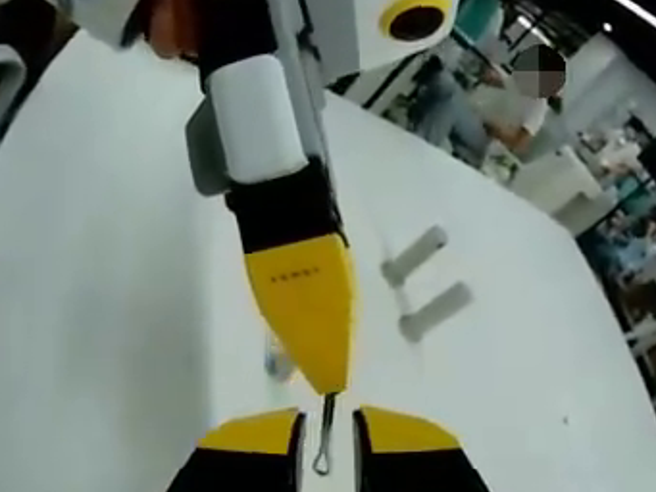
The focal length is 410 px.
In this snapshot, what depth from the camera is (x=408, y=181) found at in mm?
516

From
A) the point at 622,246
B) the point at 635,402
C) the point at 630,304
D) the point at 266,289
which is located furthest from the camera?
the point at 630,304

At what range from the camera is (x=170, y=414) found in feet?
0.60

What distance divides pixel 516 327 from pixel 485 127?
168.9 centimetres

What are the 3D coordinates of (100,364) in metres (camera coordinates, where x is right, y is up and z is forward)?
(-0.113, -0.060, 0.176)

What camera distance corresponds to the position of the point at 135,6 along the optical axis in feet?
0.40

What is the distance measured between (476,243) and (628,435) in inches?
18.37

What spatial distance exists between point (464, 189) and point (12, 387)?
63.4 centimetres

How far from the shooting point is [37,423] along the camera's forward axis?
138 millimetres

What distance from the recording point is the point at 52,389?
0.15 metres

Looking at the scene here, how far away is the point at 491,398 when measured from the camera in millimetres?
347

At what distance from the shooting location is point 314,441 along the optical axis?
0.22 m

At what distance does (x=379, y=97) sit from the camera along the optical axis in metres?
2.01

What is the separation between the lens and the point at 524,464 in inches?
12.38

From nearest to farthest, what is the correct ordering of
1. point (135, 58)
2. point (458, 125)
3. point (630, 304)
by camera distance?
1. point (135, 58)
2. point (458, 125)
3. point (630, 304)

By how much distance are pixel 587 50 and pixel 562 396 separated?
6.17 metres

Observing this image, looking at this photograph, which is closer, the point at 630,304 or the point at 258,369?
the point at 258,369

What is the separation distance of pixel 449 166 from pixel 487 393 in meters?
0.42

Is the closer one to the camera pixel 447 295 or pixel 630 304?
pixel 447 295

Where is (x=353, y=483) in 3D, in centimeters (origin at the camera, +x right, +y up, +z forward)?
(1.6, -14.4, 21.7)

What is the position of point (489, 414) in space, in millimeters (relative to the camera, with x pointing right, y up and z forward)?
(148, -155, 331)

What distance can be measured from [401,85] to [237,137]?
219.5 centimetres

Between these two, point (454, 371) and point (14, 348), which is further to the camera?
point (454, 371)
